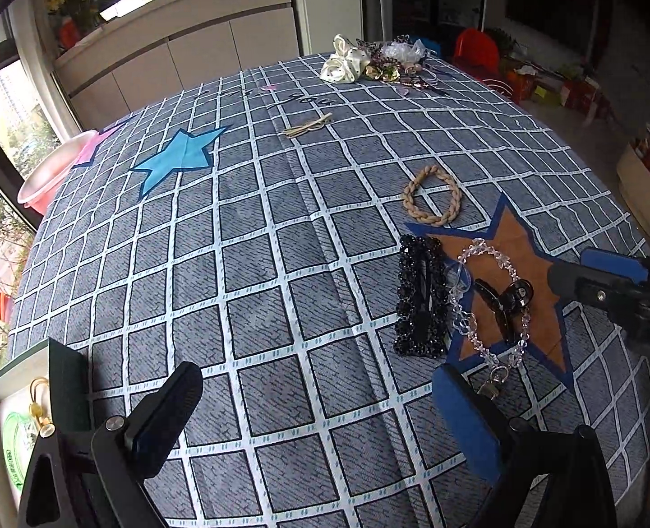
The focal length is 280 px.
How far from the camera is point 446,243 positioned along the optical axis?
0.17 m

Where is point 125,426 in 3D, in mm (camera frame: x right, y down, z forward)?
(-58, 46, 55)

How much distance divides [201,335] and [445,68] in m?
0.58

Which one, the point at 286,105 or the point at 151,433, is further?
the point at 286,105

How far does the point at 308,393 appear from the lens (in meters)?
0.13

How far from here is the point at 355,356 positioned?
136mm

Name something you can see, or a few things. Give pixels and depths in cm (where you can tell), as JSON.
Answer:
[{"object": "worktop", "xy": [269, 256], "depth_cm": 17.4}, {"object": "black clip", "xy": [420, 301], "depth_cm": 14.4}, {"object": "braided band", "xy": [433, 195]}, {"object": "tray", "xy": [66, 373]}, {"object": "clear bead bracelet", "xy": [462, 323]}]

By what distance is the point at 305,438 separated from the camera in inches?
4.50

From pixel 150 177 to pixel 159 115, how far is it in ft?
0.69

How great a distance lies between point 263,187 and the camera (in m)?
0.21

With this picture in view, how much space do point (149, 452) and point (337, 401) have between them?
90mm

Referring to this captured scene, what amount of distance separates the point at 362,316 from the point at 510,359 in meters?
0.09

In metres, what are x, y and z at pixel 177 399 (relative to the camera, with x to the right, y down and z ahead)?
(-0.051, 0.045, 0.077)

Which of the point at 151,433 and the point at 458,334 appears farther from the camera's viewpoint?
the point at 458,334

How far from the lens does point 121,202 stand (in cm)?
22.8

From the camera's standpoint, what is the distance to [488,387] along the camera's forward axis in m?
0.12

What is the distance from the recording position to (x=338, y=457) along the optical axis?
10.8cm

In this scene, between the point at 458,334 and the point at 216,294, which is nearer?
the point at 458,334
